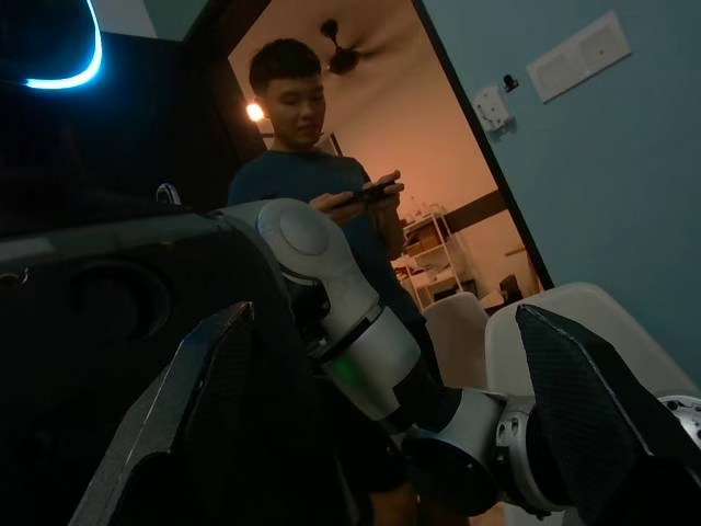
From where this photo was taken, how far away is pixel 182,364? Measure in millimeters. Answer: 81 millimeters
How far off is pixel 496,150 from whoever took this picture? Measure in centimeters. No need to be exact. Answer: 94 centimeters
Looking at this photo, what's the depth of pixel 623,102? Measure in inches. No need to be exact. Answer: 32 inches
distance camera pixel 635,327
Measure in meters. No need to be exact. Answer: 0.76 meters
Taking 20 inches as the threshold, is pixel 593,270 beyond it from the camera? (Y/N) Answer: Y
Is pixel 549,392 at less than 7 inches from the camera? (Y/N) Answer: Y
